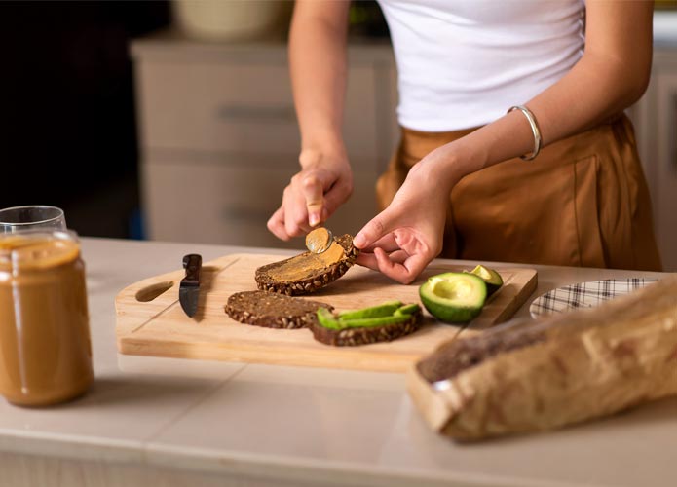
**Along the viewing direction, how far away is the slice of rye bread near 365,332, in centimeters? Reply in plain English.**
Along the camera's viewing axis, the slice of rye bread near 365,332 is 172.9 centimeters out.

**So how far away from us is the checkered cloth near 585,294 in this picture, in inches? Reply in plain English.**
Measured from the camera, the checkered cloth near 585,294 is 72.8 inches away.

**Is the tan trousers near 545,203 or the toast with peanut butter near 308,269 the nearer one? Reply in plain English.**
Of the tan trousers near 545,203 and the toast with peanut butter near 308,269, the shallower in depth is the toast with peanut butter.

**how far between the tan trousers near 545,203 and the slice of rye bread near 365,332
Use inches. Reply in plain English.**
In the real scene, the tan trousers near 545,203 and the slice of rye bread near 365,332 are separated by 22.7 inches, point to point.

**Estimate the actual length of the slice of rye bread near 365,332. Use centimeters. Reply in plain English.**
End to end, the slice of rye bread near 365,332 spans about 11.4 centimeters.

